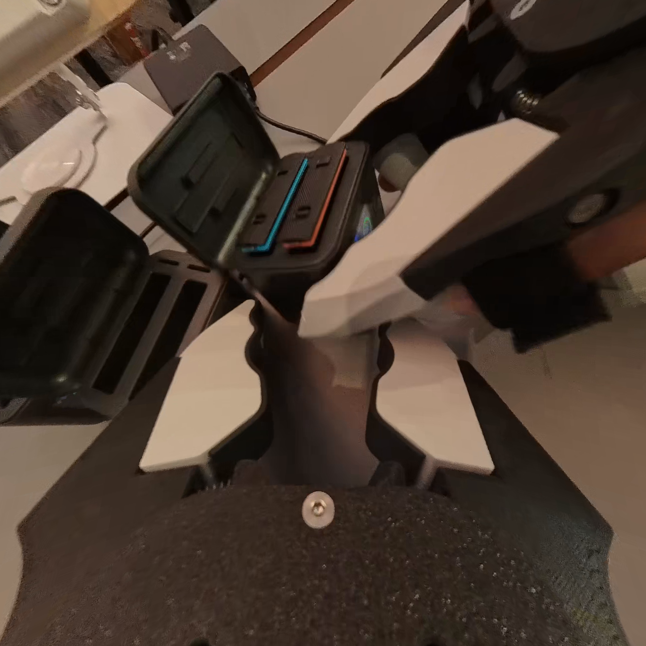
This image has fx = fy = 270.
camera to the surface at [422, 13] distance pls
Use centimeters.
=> Approximately 23.0 cm.
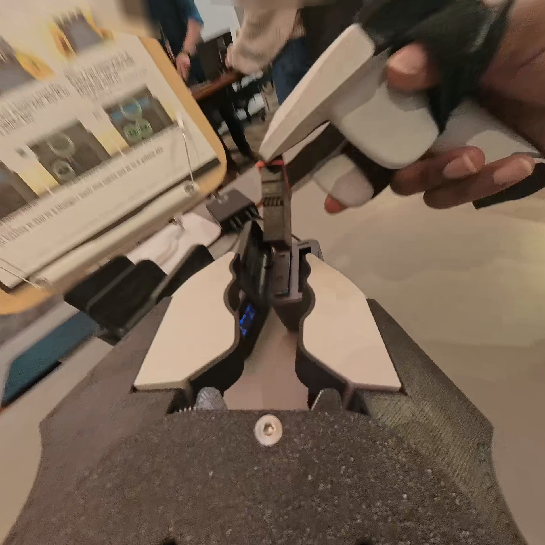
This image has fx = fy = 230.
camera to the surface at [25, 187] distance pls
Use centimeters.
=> Approximately 24.6 cm.
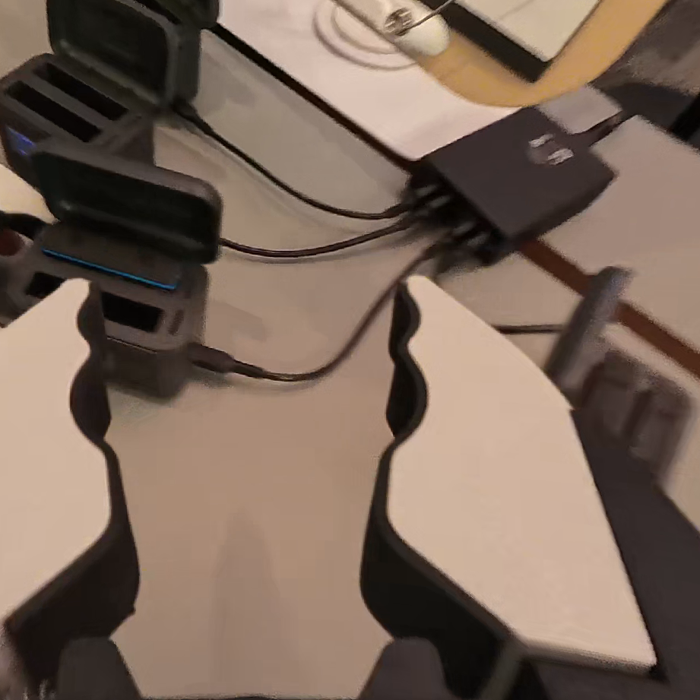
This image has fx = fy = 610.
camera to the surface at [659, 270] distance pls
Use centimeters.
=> Approximately 38.9 cm.
